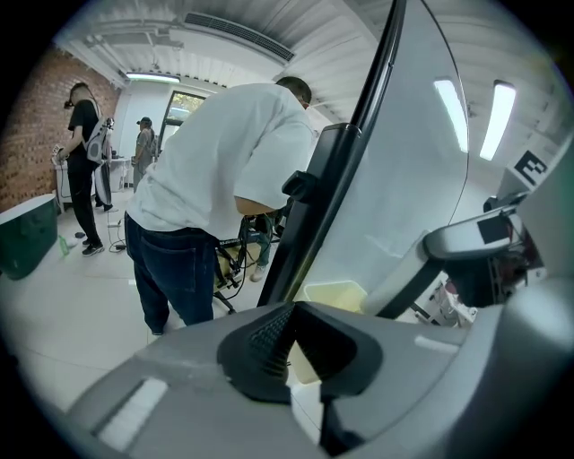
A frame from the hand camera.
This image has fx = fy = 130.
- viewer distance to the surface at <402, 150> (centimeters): 13
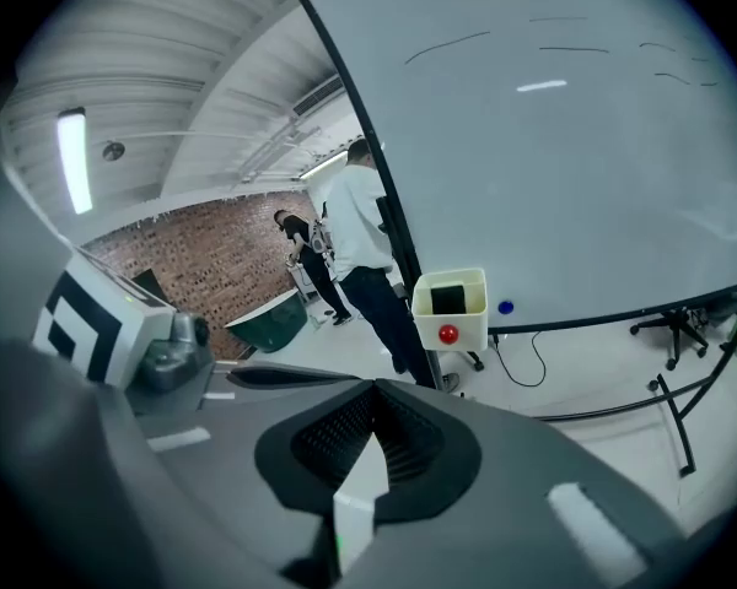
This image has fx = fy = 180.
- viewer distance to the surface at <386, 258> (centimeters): 78
